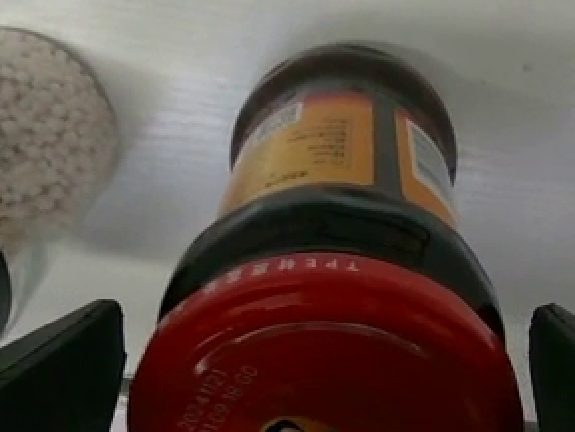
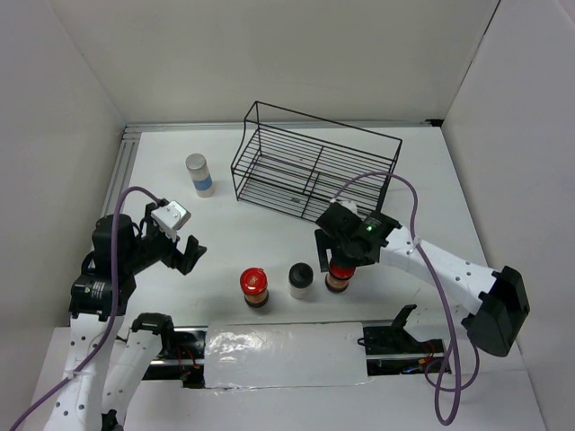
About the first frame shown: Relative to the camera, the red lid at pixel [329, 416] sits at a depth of twelve centimetres.
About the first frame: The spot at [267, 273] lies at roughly twelve centimetres from the camera.
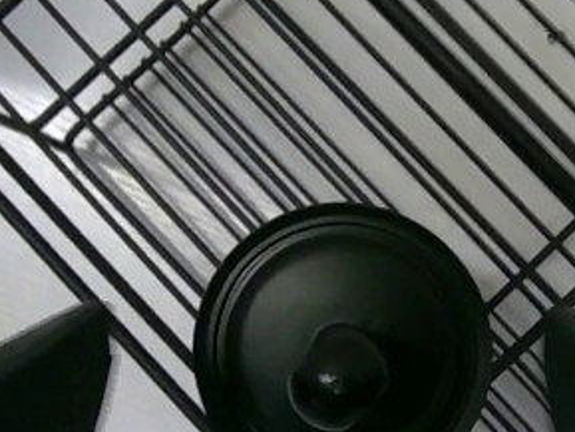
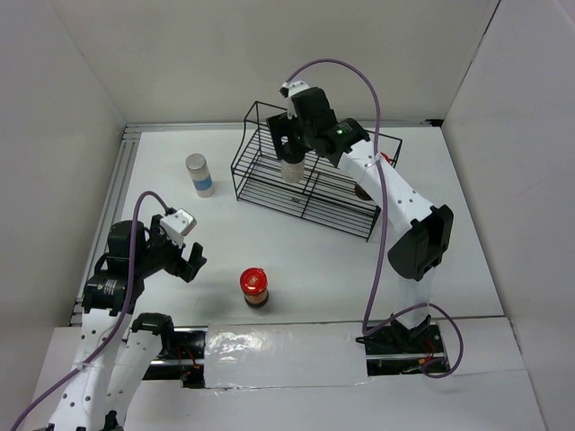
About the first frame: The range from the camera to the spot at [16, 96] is twenty-one centimetres.
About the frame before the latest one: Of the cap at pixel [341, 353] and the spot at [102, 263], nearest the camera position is the cap at pixel [341, 353].
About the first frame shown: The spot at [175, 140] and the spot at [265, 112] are six centimetres apart.
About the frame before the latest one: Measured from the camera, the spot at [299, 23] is forty-two centimetres away.
